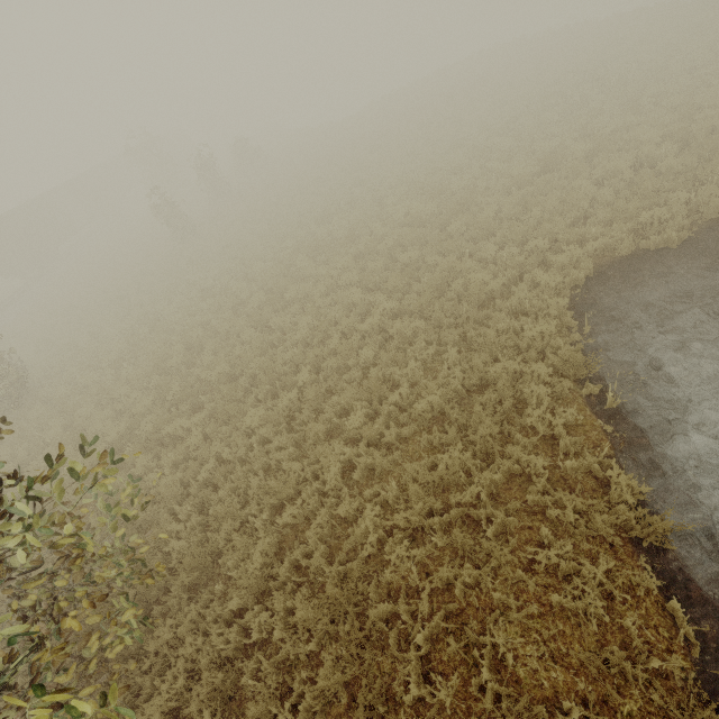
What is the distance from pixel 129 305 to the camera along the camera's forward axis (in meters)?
17.2

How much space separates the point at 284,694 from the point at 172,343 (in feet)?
39.5

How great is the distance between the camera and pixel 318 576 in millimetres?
5727

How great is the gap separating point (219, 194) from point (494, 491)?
2901cm

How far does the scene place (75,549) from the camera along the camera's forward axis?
3.31m

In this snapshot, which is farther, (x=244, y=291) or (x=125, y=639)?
(x=244, y=291)

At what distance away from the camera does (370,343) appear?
920 cm

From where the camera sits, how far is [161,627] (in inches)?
214

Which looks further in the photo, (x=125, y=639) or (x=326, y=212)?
(x=326, y=212)

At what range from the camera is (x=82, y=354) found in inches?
612

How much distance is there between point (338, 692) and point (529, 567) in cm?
288

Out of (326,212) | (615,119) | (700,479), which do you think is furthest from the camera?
(326,212)

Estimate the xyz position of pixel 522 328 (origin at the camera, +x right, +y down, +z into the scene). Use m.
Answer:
(3.61, -0.68, 7.94)

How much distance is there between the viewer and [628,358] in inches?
263

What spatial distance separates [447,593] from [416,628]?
67cm

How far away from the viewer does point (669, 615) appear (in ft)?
13.6

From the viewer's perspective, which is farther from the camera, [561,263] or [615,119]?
[615,119]

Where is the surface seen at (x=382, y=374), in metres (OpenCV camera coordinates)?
(0.54, 0.36, 8.45)

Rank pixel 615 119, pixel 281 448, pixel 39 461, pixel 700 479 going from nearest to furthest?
1. pixel 700 479
2. pixel 281 448
3. pixel 39 461
4. pixel 615 119

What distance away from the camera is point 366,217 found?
48.8 ft

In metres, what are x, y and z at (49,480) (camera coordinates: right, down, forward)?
(-2.69, 1.05, 3.13)
